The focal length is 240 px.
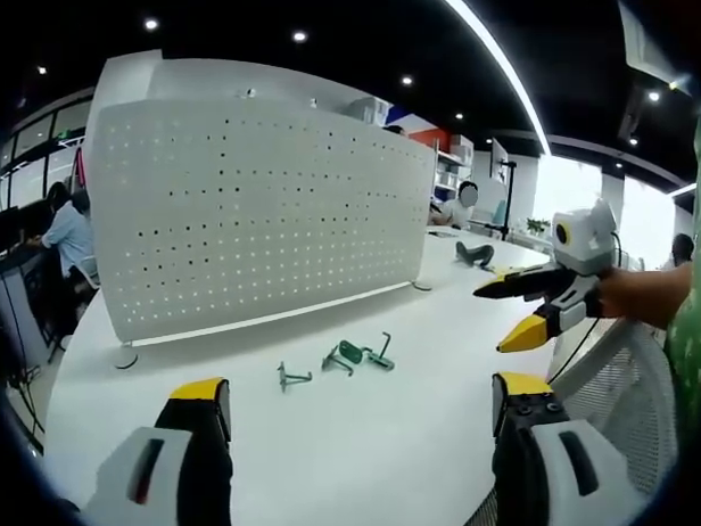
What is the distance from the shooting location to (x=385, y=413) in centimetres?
24.0

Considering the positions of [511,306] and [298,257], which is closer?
[298,257]

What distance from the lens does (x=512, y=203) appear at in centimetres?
445.7

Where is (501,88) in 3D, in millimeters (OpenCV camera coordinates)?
(2256, -2683, 2377)

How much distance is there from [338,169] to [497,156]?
2009 millimetres

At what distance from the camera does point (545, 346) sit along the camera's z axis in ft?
1.159

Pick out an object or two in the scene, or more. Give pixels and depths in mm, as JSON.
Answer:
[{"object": "white tabletop", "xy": [362, 445], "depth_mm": 195}, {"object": "green hooks", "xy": [356, 355], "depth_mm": 326}, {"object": "white perforated mounting plate", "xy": [261, 218], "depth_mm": 353}]

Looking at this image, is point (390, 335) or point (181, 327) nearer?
point (181, 327)

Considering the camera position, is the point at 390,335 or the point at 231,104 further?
the point at 390,335

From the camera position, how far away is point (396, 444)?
19.6 cm

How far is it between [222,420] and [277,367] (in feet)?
0.826

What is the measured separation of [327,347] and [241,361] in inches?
5.27

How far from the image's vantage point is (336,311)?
0.471 meters

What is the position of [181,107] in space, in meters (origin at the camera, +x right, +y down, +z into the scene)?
(-0.236, -0.216, 0.218)

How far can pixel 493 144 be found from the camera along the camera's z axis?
62.71 inches

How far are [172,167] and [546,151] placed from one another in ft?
19.287

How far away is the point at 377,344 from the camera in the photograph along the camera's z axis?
0.378m

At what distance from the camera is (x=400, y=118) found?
11.698 feet
